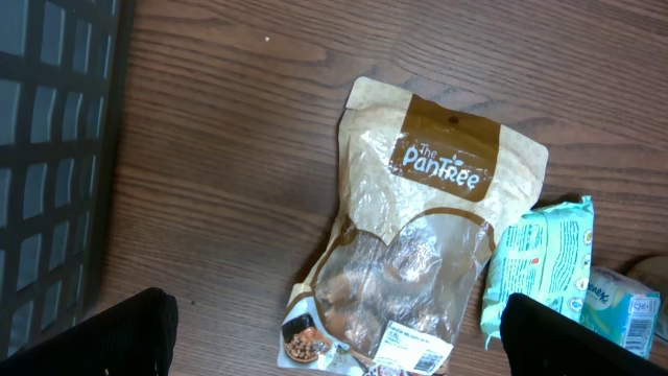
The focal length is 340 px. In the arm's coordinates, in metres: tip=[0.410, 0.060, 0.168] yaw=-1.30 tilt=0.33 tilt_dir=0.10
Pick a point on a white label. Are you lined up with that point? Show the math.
White label: pixel (413, 351)
Going straight down, the gripper lands at: (320, 202)
Error right in the image ≈ 0.069 m
Error up in the image ≈ -0.104 m
Image right, in the arm's axes = (cos(yaw), sin(yaw)) = (cos(-1.30), sin(-1.30)) = (0.267, -0.964)
Image up, in the arm's axes = (-sin(yaw), cos(yaw)) = (0.964, 0.267)
Move = error right × image right + error up × image up = 0.069 × (0.267, -0.964) + (-0.104) × (0.964, 0.267) = (-0.082, -0.094) m
New position = tip + move = (0.410, 0.060) + (-0.082, -0.094) = (0.328, -0.034) m
Length of the move = √((-0.082)² + (-0.094)²) = 0.125 m
Lined up (within 0.02 m)? 0.125 ≥ 0.02, so no
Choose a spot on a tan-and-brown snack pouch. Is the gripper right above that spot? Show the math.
Tan-and-brown snack pouch: pixel (442, 171)
Going straight down, the gripper lands at: (320, 202)
Error right in the image ≈ 0.082 m
Error up in the image ≈ 0.028 m
Image right, in the arm's axes = (cos(yaw), sin(yaw)) = (cos(-1.30), sin(-1.30)) = (0.267, -0.964)
Image up, in the arm's axes = (-sin(yaw), cos(yaw)) = (0.964, 0.267)
Move = error right × image right + error up × image up = 0.082 × (0.267, -0.964) + 0.028 × (0.964, 0.267) = (0.049, -0.072) m
New position = tip + move = (0.410, 0.060) + (0.049, -0.072) = (0.459, -0.012) m
Length of the move = √(0.049² + (-0.072)²) = 0.087 m
Lined up (within 0.02 m)? 0.087 ≥ 0.02, so no
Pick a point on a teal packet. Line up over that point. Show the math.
Teal packet: pixel (541, 257)
Going straight down, the gripper lands at: (320, 202)
Error right in the image ≈ 0.165 m
Error up in the image ≈ -0.037 m
Image right, in the arm's axes = (cos(yaw), sin(yaw)) = (cos(-1.30), sin(-1.30)) = (0.267, -0.964)
Image up, in the arm's axes = (-sin(yaw), cos(yaw)) = (0.964, 0.267)
Move = error right × image right + error up × image up = 0.165 × (0.267, -0.964) + (-0.037) × (0.964, 0.267) = (0.008, -0.169) m
New position = tip + move = (0.410, 0.060) + (0.008, -0.169) = (0.418, -0.109) m
Length of the move = √(0.008² + (-0.169)²) = 0.169 m
Lined up to begin with (within 0.02 m)? 0.169 ≥ 0.02, so no
